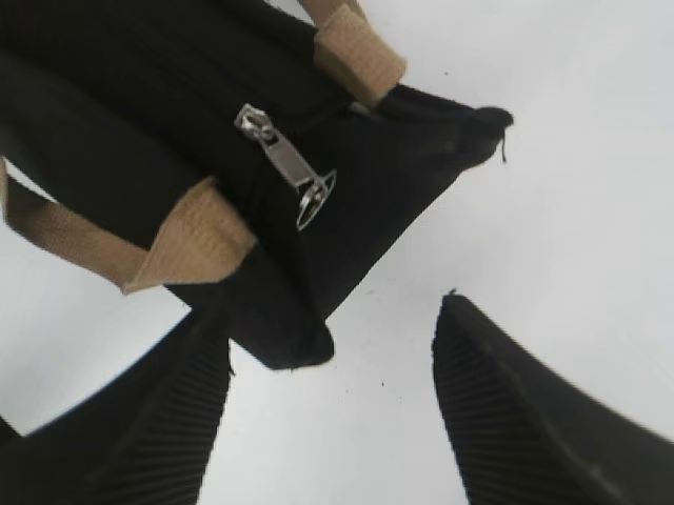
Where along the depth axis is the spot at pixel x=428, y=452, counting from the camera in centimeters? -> 33.3 cm
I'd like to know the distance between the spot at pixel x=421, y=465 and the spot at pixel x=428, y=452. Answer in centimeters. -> 0.9 cm
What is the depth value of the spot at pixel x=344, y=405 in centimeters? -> 33.0 cm
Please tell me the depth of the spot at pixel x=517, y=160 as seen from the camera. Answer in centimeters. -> 32.6 cm
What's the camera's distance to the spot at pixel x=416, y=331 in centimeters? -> 32.9 cm
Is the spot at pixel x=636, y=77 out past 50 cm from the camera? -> No
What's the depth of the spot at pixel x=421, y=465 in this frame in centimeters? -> 33.3 cm
